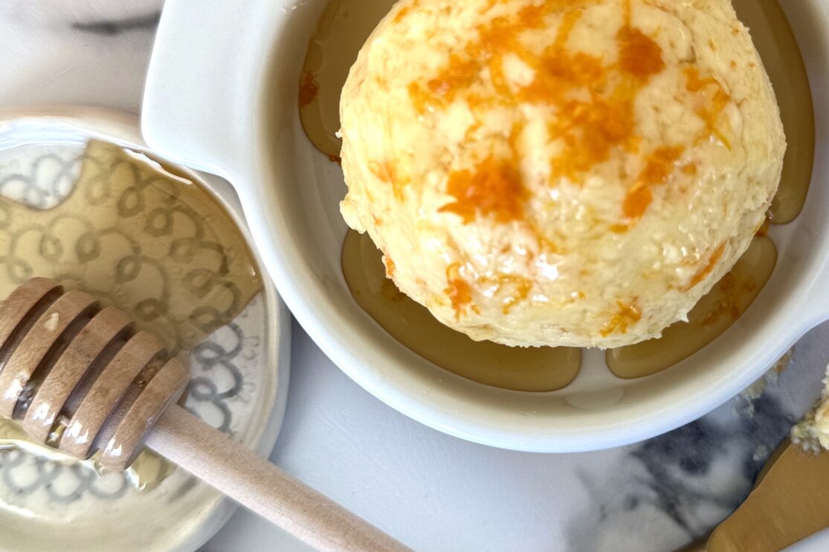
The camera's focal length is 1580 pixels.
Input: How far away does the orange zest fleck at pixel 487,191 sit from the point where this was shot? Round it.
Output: The camera is separated from the orange zest fleck at pixel 487,191 by 0.23 meters.
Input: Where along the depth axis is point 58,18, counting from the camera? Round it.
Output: Point 58,18 has a depth from the camera of 0.30 meters.
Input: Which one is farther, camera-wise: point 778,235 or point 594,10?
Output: Seen from the camera, of point 778,235 and point 594,10 the further one is point 778,235.
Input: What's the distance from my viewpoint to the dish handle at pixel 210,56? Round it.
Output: The dish handle at pixel 210,56 lies at roughly 0.26 meters from the camera.
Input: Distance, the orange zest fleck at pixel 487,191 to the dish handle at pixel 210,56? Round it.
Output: The distance of the orange zest fleck at pixel 487,191 from the dish handle at pixel 210,56 is about 0.06 meters.
